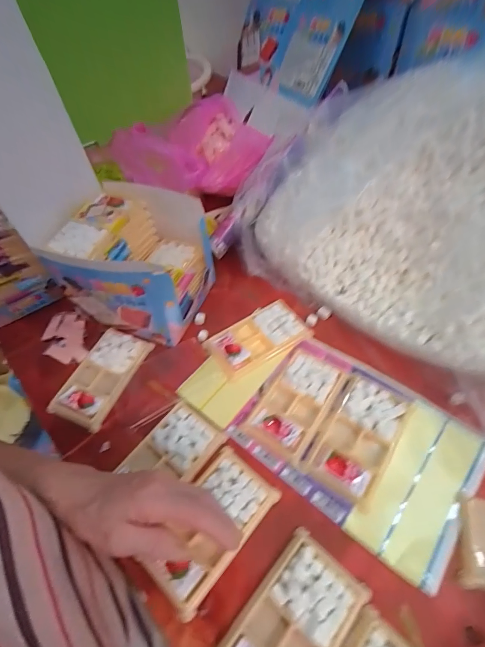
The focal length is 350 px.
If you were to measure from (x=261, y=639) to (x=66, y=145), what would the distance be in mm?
613

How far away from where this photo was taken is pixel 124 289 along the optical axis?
0.428 m

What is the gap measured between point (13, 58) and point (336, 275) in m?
0.499

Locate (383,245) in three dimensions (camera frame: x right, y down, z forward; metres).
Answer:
(0.219, -0.122, 0.536)

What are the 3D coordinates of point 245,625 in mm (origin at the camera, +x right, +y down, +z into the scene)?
(3, 269, 307)

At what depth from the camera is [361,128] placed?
1.784 ft

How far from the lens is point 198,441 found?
408 millimetres

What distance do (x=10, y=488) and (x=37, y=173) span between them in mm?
496

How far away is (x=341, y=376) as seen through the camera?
0.437 meters

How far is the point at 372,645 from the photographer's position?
29.2 centimetres

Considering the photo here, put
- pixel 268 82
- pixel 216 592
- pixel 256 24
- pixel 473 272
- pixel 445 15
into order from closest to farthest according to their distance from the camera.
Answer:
pixel 216 592 → pixel 473 272 → pixel 445 15 → pixel 268 82 → pixel 256 24

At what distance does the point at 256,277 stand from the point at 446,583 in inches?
17.10

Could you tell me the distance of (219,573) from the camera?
13.08 inches

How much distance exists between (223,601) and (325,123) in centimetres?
64.2

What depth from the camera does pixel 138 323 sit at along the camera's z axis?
0.482 m

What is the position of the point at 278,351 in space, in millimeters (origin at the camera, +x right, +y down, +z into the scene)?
(50, 39, 480)

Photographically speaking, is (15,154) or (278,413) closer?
(278,413)

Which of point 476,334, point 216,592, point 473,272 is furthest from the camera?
point 473,272

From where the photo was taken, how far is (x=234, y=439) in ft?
1.364

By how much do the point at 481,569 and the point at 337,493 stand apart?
136 mm

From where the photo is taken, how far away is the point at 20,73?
1.373 ft

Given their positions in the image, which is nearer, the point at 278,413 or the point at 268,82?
the point at 278,413

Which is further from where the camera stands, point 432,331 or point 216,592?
point 432,331
